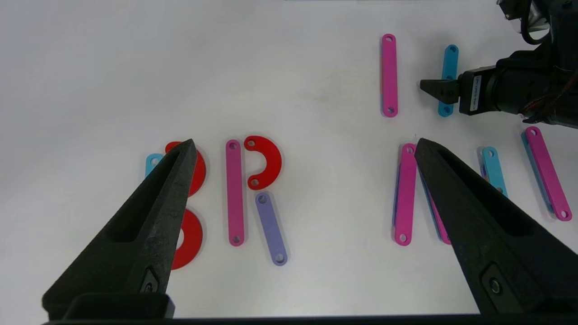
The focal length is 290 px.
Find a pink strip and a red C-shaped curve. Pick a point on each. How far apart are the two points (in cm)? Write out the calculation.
Pink strip: at (235, 209), depth ≈ 34.6 cm
Red C-shaped curve: at (258, 143), depth ≈ 37.3 cm
Gap across the image ≈ 8.3 cm
Depth gap = 37.3 − 34.6 = 2.7 cm
Total distance = √(gap across the image² + depth gap²) = √(8.3² + 2.7²) = 8.7 cm
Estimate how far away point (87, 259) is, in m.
0.070
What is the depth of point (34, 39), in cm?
39.2
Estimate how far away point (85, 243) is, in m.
0.329
